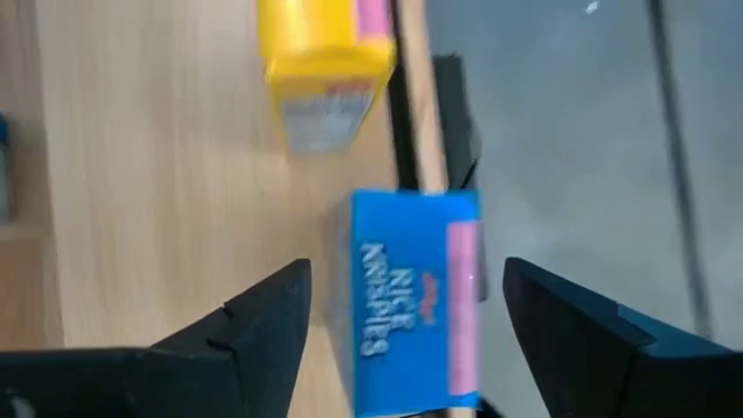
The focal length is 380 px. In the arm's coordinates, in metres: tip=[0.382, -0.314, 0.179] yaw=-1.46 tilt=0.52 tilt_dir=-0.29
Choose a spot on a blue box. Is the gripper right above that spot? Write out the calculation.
Blue box: pixel (405, 308)
Where the gripper would land: (402, 272)
Offset right in the picture ≈ 0.001 m
Offset up in the picture ≈ -0.011 m
Picture right, in the arm's axes = (cos(yaw), sin(yaw)) = (cos(-1.46), sin(-1.46)) = (0.111, -0.994)
Picture up, in the arm's axes = (-sin(yaw), cos(yaw)) = (0.994, 0.111)
Move = offset right · picture right + offset up · picture up = 0.001 · (0.111, -0.994) + (-0.011) · (0.994, 0.111) = (-0.011, -0.002) m
Goal = tip + move = (0.382, -0.314) + (-0.011, -0.002) = (0.371, -0.316) m
Length of the move = √((-0.011)² + (-0.002)²) = 0.011 m
Lined up (within 0.02 m)? 0.011 < 0.02, so yes
